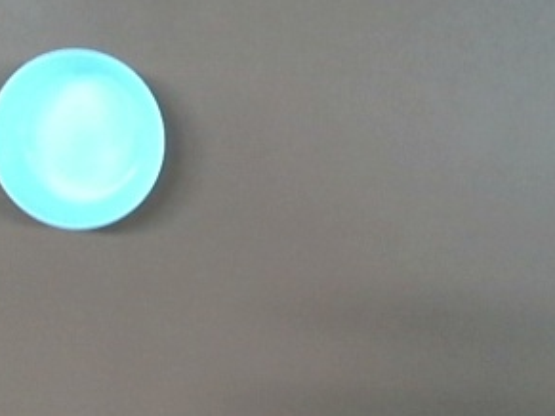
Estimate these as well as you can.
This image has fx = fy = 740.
What is the direct line distance between point column 411, row 264 and point column 311, row 277, in meters?
Around 0.075 m, point to point.
Estimate depth: point column 239, row 302. Measure in meters.
0.563 m from the camera.
Distance of point column 31, row 33 from the lens, in meters?
The depth is 0.519 m.
